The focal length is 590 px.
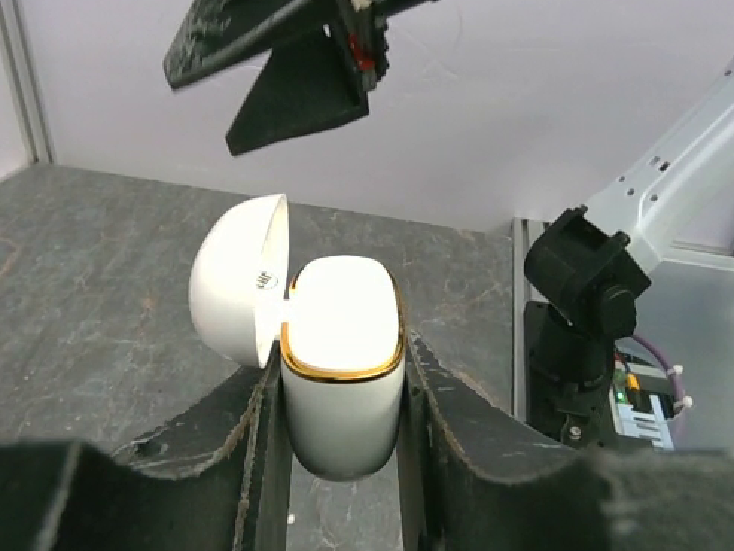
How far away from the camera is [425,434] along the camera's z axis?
0.287ft

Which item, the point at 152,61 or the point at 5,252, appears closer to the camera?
the point at 5,252

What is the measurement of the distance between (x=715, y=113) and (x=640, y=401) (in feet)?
0.826

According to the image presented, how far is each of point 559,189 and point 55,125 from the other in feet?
2.429

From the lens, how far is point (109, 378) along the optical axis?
0.499 meters

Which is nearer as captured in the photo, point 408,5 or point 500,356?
point 408,5

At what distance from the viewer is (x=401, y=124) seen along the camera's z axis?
0.758m

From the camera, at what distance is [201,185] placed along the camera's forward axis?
86.4 cm

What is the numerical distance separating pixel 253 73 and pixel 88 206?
0.915 feet

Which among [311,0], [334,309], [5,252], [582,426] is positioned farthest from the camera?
[5,252]

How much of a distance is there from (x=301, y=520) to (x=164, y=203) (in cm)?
51.0

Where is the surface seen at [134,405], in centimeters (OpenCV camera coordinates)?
(-19.1, 10.7, 47.5)

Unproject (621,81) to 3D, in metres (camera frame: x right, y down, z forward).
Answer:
(0.301, -0.230, 0.688)

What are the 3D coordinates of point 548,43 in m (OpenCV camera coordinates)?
(0.212, -0.271, 0.680)

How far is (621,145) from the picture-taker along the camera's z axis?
726mm

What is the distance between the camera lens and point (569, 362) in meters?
0.503

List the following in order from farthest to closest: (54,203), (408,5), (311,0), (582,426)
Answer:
1. (54,203)
2. (582,426)
3. (408,5)
4. (311,0)

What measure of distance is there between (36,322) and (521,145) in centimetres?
59.1

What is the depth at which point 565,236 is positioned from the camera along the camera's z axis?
0.469 meters

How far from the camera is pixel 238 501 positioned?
0.214 feet

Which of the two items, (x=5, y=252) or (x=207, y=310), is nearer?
(x=207, y=310)

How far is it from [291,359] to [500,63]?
67.4cm

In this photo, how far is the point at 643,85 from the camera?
0.686 m
